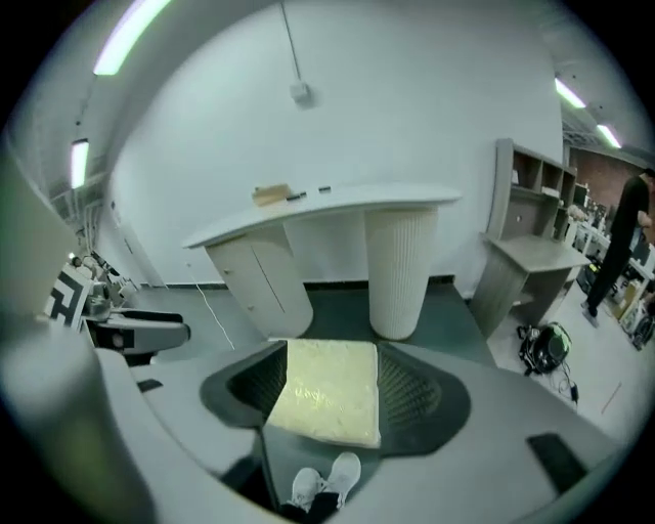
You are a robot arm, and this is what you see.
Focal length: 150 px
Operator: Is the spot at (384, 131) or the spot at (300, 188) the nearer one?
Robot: spot at (384, 131)
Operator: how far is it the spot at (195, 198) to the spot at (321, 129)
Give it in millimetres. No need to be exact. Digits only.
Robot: 1137
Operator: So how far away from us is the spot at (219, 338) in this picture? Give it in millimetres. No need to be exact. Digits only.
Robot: 1038
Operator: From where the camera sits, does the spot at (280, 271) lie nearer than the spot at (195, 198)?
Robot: yes
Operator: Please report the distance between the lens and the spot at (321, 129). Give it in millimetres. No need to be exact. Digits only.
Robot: 676
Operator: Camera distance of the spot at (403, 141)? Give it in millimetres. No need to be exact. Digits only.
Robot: 640
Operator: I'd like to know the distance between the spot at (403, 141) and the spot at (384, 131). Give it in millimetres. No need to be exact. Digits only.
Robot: 115
